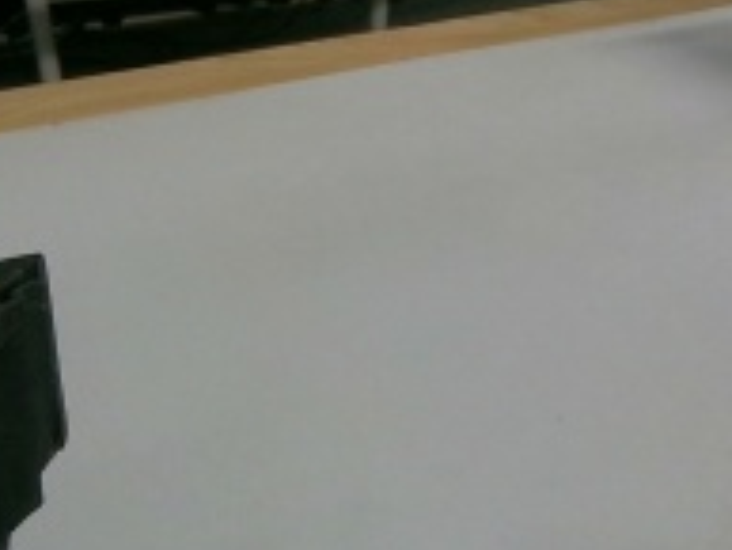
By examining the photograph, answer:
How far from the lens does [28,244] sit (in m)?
0.315

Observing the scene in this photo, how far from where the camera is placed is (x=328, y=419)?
0.821 ft

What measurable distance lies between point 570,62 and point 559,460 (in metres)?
0.316

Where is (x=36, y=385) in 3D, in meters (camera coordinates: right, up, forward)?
(-0.034, -0.011, 0.084)

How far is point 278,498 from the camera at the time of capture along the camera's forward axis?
22.6 centimetres

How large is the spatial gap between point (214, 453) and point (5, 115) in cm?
28.8

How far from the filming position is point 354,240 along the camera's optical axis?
0.328m

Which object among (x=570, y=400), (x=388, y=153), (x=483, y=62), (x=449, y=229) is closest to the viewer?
(x=570, y=400)

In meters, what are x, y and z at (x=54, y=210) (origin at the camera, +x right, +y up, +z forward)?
(-0.126, 0.026, 0.335)

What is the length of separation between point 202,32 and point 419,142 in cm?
187.5

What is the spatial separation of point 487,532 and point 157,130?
261mm

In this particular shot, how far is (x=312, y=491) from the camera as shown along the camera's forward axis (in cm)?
22.8

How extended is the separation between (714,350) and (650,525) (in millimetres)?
85

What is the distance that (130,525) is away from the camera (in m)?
0.217

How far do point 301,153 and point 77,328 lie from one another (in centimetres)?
14.5

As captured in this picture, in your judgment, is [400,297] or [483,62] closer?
[400,297]

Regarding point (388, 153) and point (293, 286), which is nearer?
point (293, 286)

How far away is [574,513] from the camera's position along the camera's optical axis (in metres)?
0.225

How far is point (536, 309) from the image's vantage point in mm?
297

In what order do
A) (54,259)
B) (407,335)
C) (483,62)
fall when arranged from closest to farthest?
(407,335) → (54,259) → (483,62)

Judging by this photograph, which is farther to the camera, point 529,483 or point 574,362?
point 574,362

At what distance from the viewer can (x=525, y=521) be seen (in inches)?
8.79

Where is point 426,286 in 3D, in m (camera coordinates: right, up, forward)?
(0.023, -0.004, 0.306)
